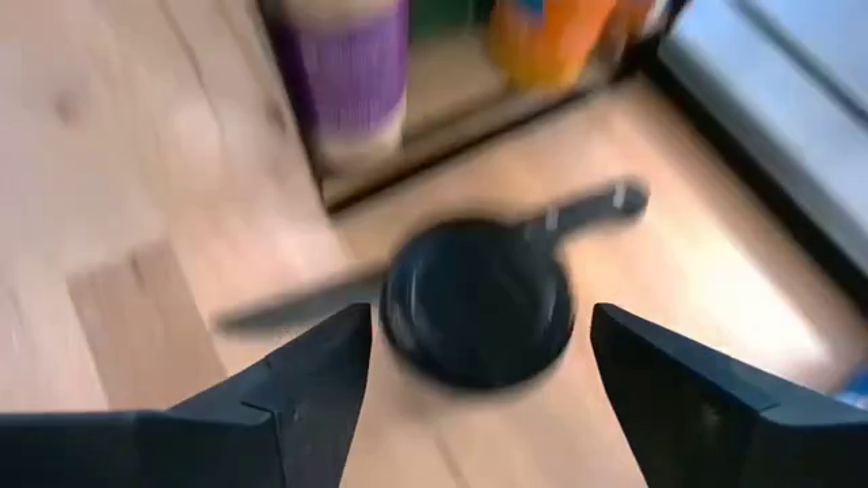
- Distance of the black pan at (474, 319) from the gripper fingertips?
- The Euclidean distance from the gripper fingertips to the black pan at (474, 319) is 0.5cm.
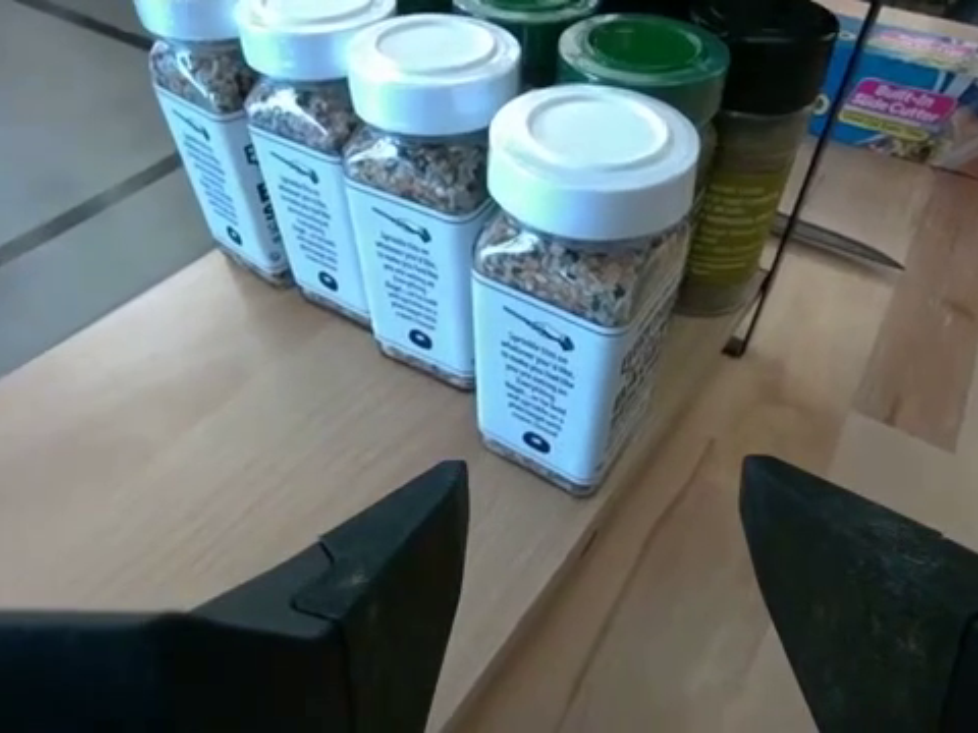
- Distance of the white-lidded jars at (585, 286) from the gripper fingertips?
- The Euclidean distance from the gripper fingertips to the white-lidded jars at (585, 286) is 5.5cm.
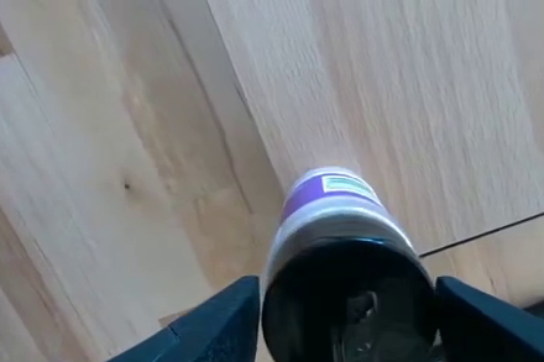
- Distance of the purple-labelled jar at (331, 210) from the gripper fingertips?
- The Euclidean distance from the gripper fingertips to the purple-labelled jar at (331, 210) is 2.4cm.
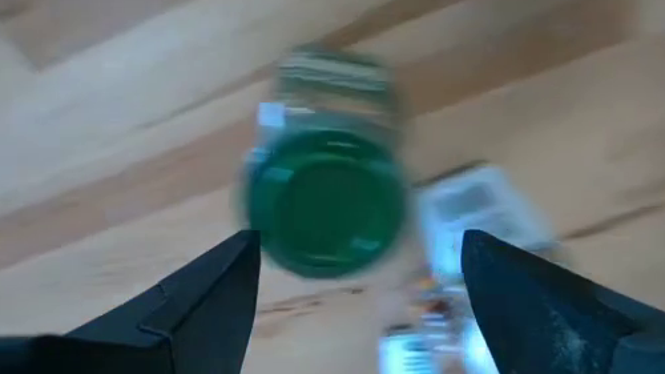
- Distance of the green-lidded jar at (325, 204) from the gripper fingertips?
- The Euclidean distance from the gripper fingertips to the green-lidded jar at (325, 204) is 1.5cm.
